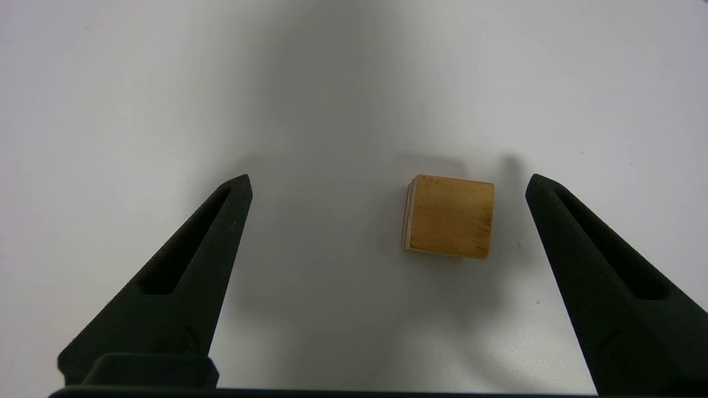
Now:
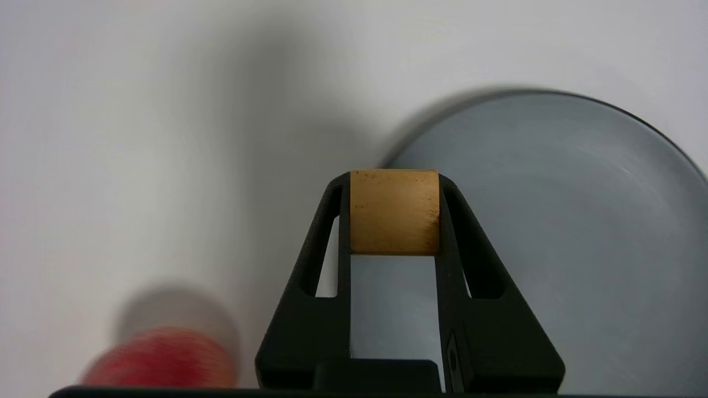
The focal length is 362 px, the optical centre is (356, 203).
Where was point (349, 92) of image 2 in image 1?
out of view
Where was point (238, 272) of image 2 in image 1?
out of view
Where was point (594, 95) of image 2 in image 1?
out of view
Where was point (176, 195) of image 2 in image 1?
out of view
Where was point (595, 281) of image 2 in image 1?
out of view
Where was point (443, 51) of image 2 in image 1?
out of view
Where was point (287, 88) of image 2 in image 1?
out of view
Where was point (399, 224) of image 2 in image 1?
moved
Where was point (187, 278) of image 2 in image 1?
out of view
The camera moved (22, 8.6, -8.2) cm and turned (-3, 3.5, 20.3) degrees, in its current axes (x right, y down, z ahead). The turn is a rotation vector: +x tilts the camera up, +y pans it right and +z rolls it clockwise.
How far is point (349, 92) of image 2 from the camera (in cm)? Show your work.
Same point in image 1: out of view, so can't triangulate
Depth ≈ 24.7 cm
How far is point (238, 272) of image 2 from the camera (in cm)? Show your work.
Same point in image 1: out of view, so can't triangulate
Depth ≈ 22.9 cm
